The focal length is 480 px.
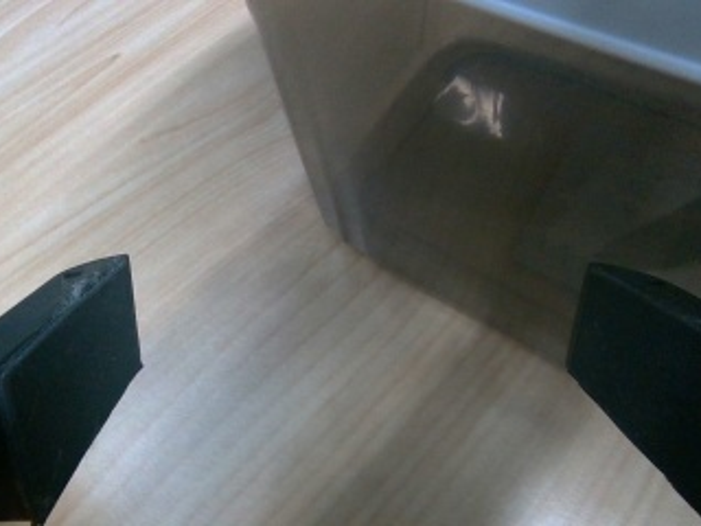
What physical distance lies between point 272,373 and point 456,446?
0.060m

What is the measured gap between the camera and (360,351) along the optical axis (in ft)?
0.512

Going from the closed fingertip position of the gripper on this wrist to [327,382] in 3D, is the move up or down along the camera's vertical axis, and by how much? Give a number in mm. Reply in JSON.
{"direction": "down", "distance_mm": 31}

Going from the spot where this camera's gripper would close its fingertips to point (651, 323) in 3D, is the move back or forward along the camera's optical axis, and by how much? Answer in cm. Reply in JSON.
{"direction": "back", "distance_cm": 3.6}

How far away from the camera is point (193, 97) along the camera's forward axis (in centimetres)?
21.1

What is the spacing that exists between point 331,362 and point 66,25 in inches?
9.09

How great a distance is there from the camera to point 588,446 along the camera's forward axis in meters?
0.143

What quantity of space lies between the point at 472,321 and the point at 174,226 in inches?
4.51

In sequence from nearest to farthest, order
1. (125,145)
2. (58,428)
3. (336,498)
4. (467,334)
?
(58,428) < (336,498) < (467,334) < (125,145)

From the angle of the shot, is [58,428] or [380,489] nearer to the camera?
[58,428]

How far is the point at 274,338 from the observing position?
0.521ft

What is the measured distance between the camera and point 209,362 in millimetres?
155

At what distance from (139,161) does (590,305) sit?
0.177 m

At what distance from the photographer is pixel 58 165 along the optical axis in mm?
196

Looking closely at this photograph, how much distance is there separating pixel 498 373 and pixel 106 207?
0.522 ft

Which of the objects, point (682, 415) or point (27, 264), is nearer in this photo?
point (682, 415)

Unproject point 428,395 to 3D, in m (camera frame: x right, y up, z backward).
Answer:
(0.024, -0.041, -0.149)

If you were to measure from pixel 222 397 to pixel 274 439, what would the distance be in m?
0.022

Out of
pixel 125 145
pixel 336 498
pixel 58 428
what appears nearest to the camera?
pixel 58 428

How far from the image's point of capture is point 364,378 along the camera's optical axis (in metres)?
0.152

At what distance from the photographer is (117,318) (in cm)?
8.1

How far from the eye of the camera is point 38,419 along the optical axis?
0.061 meters

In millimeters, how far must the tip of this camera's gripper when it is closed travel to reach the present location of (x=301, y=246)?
64

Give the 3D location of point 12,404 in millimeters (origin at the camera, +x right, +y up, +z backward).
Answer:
(-43, -18, -56)

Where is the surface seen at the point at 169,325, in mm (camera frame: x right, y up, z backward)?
(-63, -22, -161)

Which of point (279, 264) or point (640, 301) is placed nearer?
point (640, 301)

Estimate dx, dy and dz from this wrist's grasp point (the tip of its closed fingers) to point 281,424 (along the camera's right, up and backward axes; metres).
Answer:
(-0.021, -0.042, -0.032)
